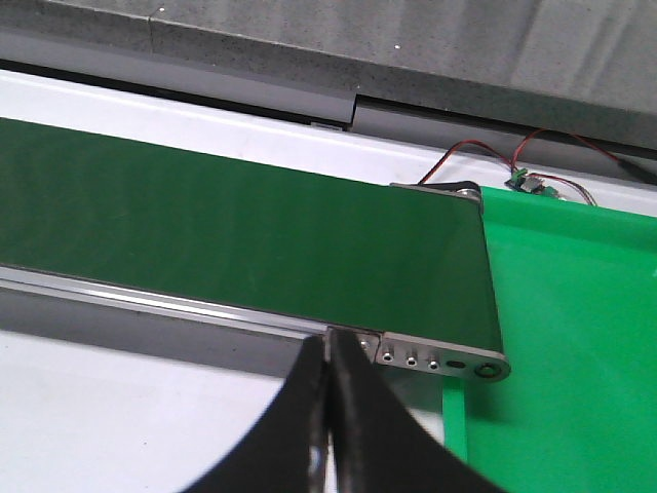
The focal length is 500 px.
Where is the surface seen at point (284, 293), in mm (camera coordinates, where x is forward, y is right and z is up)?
(317, -25, -37)

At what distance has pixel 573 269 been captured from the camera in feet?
1.52

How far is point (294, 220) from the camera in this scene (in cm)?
36.8

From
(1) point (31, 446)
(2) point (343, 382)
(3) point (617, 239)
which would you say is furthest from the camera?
(3) point (617, 239)

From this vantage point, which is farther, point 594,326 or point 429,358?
point 594,326

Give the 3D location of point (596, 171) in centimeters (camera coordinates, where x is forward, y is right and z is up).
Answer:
(58.6, 31.2, 7.3)

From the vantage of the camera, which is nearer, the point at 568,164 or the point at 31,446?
the point at 31,446

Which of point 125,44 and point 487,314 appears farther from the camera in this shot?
point 125,44

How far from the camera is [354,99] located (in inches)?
22.22

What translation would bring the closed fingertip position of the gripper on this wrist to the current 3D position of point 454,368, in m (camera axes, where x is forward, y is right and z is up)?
(0.193, 0.076, -0.049)

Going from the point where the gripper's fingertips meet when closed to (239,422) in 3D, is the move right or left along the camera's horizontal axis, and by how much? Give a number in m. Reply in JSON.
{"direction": "left", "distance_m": 0.058}

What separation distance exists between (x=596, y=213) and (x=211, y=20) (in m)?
0.43

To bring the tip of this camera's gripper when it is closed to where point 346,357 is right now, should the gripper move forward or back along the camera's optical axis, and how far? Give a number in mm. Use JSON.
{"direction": "back", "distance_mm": 18}

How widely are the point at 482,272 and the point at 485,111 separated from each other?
248mm

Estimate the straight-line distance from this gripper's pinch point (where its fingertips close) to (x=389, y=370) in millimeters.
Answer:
258

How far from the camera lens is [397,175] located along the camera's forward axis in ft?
1.76

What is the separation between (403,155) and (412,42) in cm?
12.6

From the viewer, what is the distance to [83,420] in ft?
1.02

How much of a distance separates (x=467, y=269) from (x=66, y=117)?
436mm

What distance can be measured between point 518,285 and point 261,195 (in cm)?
23.6

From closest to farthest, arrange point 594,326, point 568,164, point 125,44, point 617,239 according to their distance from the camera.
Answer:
point 594,326
point 617,239
point 125,44
point 568,164

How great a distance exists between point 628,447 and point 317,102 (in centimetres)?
42.8

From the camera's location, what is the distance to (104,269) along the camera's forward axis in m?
0.31

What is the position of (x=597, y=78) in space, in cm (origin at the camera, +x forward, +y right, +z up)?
(56.1, 30.0, 17.1)

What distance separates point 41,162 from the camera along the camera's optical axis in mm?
373

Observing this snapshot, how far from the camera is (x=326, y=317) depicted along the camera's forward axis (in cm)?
30.8

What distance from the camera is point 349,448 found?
7.3cm
